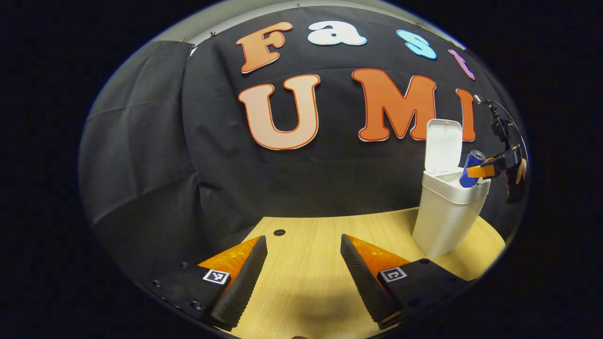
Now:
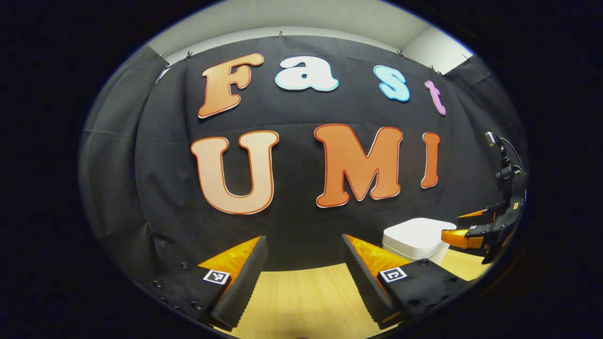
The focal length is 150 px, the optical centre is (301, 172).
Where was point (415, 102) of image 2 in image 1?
[442, 61]
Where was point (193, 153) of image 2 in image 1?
[241, 101]
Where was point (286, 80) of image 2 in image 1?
[318, 38]
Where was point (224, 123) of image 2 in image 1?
[267, 74]
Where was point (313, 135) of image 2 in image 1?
[351, 77]
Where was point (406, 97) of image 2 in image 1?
[433, 56]
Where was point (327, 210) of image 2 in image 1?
[369, 144]
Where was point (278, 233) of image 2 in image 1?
[322, 168]
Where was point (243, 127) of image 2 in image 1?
[286, 74]
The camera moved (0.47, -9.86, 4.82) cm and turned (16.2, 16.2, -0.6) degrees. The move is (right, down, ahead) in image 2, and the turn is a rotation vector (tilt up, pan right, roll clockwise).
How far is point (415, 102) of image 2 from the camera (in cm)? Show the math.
In image 1: (442, 61)
Lens distortion: too large to triangulate
Depth by eye ≈ 48.6 cm
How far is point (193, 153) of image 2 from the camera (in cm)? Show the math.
In image 1: (241, 101)
Lens distortion: too large to triangulate
Depth by eye ≈ 41.7 cm
